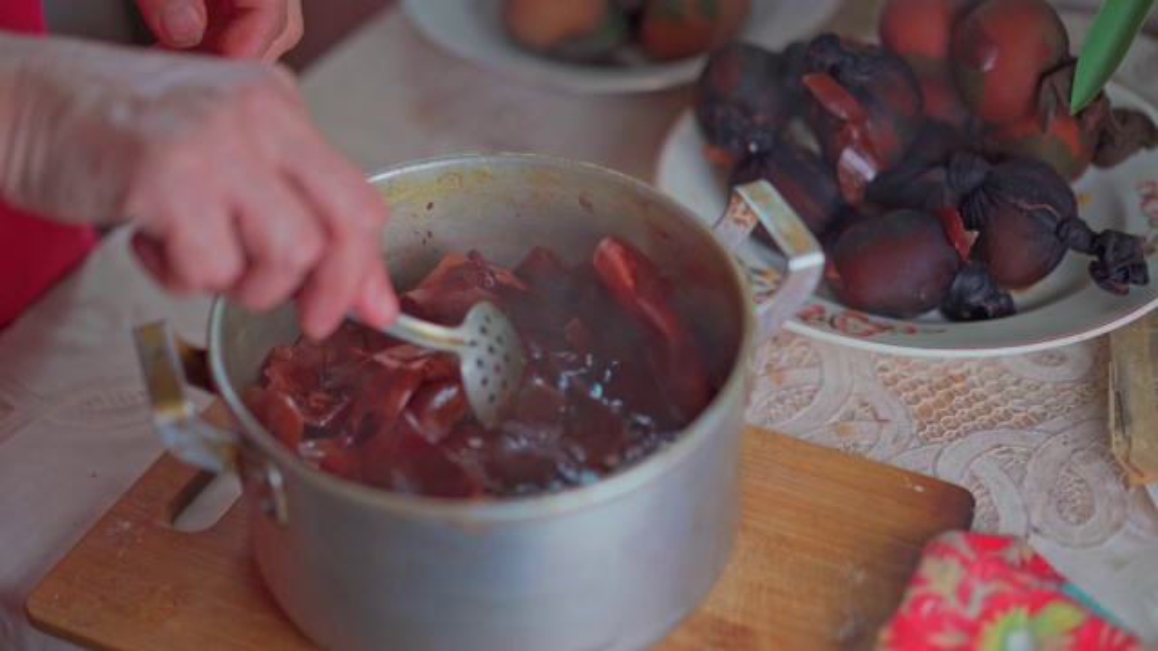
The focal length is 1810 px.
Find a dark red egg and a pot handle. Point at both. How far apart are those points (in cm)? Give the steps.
Dark red egg: pixel (860, 109), depth ≈ 92.2 cm
Pot handle: pixel (787, 243), depth ≈ 70.8 cm
Difference in the image plane ≈ 9.9 cm
Depth difference = 92.2 − 70.8 = 21.4 cm
Straight-line distance = √(difference in the image plane² + depth difference²) = √(9.9² + 21.4²) = 23.6 cm
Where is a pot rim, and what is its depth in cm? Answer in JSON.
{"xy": [534, 500], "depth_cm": 61.6}
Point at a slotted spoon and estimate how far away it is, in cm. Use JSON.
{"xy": [474, 355], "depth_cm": 71.7}
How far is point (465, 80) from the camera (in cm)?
112.6
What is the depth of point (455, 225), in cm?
79.7
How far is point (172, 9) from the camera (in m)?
0.830
